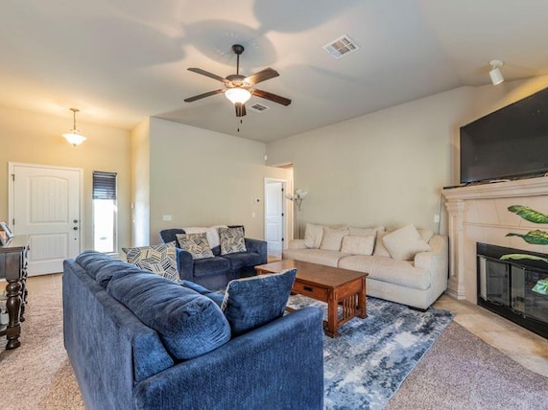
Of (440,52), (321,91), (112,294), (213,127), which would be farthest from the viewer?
(213,127)

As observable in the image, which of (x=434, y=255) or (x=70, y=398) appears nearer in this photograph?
(x=70, y=398)

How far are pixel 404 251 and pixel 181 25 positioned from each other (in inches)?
143

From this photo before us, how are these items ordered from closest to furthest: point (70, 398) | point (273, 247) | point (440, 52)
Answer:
1. point (70, 398)
2. point (440, 52)
3. point (273, 247)

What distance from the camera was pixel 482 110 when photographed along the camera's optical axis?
11.7ft

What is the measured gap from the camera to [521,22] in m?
2.25

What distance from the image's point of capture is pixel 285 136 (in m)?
6.36

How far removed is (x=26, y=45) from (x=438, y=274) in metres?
5.29

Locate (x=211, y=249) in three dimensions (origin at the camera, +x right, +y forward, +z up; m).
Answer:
(-1.02, 4.53, -0.74)

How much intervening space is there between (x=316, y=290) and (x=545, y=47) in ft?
10.5

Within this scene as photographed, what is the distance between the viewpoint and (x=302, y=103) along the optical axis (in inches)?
172

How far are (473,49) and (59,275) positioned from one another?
7012mm

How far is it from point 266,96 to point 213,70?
2.62 feet

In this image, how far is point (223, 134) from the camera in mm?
6055

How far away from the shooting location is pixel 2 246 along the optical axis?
2.41 metres

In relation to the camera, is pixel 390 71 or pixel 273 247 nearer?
pixel 390 71

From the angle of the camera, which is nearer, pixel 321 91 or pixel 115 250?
pixel 321 91

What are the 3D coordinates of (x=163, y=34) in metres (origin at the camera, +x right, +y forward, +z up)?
(-1.05, 2.63, 1.63)

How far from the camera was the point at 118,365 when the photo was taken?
101cm

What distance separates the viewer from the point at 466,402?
1687mm

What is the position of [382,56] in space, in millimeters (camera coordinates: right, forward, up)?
(1193, 2938, 1632)

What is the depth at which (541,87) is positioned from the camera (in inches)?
116

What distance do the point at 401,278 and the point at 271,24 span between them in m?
3.07
